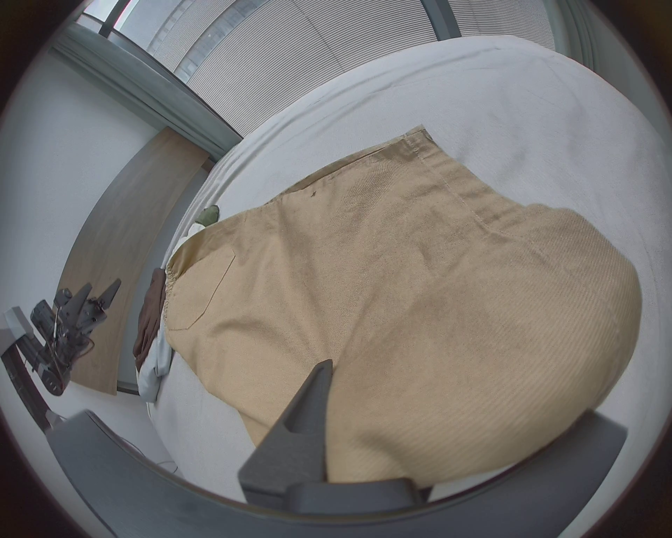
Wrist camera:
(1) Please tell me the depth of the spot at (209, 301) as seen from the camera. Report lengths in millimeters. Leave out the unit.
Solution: 213
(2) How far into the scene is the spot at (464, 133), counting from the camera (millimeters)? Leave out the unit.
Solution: 132
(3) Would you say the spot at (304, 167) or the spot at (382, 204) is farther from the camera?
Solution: spot at (304, 167)
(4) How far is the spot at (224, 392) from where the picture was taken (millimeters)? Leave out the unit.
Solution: 138
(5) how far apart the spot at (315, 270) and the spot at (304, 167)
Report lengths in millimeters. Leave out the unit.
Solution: 190
